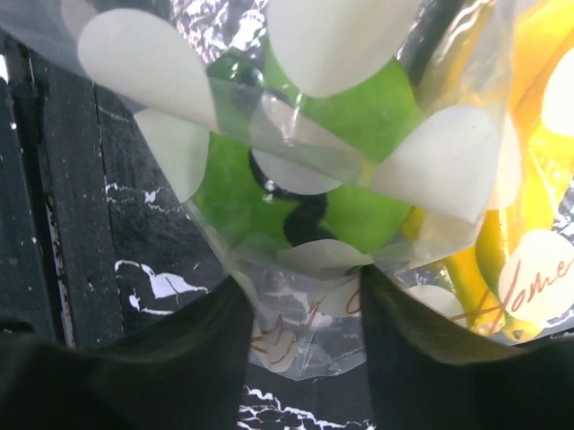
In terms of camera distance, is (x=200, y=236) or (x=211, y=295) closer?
(x=211, y=295)

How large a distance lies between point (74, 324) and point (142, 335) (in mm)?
157

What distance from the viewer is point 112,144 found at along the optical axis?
0.18 meters

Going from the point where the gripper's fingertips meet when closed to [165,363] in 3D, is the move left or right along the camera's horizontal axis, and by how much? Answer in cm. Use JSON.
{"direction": "left", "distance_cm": 2.2}

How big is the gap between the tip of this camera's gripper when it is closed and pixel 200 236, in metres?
0.06

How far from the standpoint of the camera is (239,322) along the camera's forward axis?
4.75 inches

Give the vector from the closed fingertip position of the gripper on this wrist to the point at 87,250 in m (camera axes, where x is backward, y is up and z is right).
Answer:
(-0.046, 0.002, -0.099)

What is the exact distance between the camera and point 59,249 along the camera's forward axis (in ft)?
0.65

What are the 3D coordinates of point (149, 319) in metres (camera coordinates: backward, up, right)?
(-0.204, -0.054, -0.071)

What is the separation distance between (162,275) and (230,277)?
0.279 ft

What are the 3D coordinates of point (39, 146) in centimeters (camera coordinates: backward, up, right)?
(-18.2, 3.1, -11.1)

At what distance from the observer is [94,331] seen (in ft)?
0.69

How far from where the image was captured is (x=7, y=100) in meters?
0.18

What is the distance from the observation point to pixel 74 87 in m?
0.17

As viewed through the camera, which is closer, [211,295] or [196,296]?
[211,295]

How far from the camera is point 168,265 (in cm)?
19.5

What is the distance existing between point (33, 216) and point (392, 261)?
0.555ft

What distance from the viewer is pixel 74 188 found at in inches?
7.33

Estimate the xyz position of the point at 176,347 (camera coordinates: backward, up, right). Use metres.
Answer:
(-0.074, -0.025, -0.021)

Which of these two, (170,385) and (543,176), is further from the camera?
(543,176)

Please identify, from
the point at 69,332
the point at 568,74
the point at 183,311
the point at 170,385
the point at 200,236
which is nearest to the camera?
the point at 170,385

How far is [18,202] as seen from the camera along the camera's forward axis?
190mm

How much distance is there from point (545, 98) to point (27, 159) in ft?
0.71

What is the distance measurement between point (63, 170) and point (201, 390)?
141 millimetres

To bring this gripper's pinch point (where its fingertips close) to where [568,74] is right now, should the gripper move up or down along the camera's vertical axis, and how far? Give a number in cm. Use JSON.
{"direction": "up", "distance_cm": 6.9}

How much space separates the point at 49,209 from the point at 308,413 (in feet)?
0.57

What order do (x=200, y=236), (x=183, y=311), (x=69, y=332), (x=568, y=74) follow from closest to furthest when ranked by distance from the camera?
1. (x=183, y=311)
2. (x=568, y=74)
3. (x=200, y=236)
4. (x=69, y=332)
